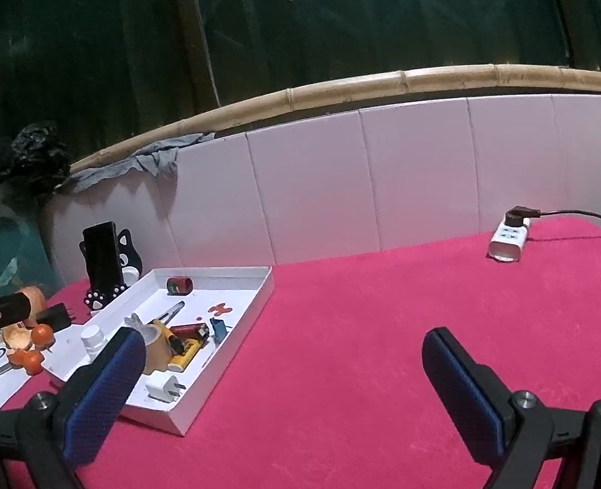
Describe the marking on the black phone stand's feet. The feet have white paw-print markings on them.
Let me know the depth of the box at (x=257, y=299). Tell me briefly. 45.0 centimetres, roughly.
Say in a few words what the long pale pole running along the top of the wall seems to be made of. Bamboo
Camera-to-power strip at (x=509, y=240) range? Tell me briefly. Looks like 44.0 centimetres.
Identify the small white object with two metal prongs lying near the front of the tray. It is a white plug-in power adapter.
